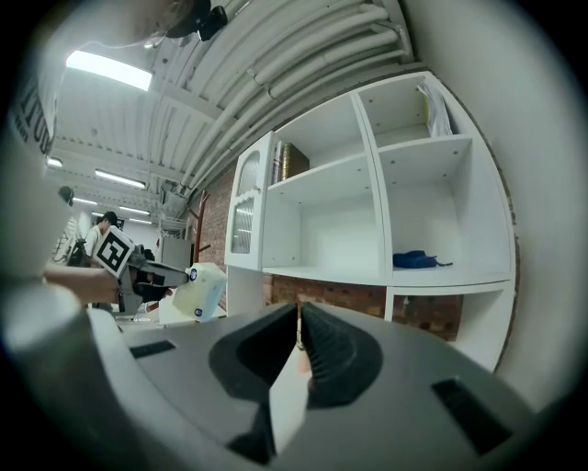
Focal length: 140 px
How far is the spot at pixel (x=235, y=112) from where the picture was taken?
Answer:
about 1.275 m
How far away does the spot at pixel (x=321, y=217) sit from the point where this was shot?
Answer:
about 0.643 m
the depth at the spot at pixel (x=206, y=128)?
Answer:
about 1.420 m
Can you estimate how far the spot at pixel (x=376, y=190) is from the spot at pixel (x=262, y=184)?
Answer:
about 0.418 m
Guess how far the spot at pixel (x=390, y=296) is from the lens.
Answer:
about 0.245 m
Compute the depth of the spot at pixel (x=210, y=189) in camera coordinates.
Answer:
about 2.036 m
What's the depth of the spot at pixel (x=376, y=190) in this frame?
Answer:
about 0.293 m
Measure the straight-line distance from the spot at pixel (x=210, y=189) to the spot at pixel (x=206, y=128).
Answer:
about 0.962 m
